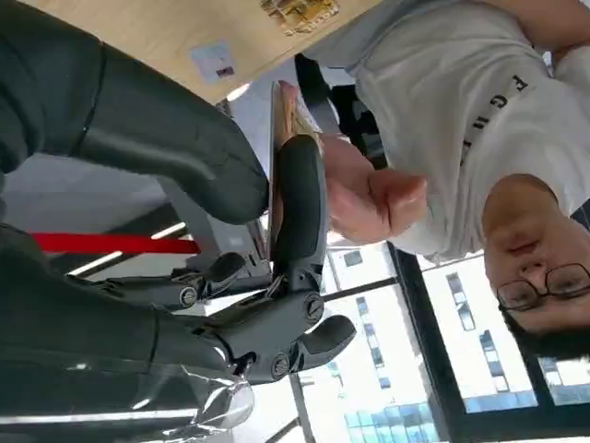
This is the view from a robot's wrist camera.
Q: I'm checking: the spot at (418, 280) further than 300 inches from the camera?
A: No.
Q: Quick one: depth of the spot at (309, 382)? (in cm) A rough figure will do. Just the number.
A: 389
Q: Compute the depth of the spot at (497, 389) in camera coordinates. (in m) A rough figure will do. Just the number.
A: 2.99
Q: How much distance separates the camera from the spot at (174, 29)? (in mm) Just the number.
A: 483
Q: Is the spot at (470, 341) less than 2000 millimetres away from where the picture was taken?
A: No.
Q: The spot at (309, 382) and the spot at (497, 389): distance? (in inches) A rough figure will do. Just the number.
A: 66
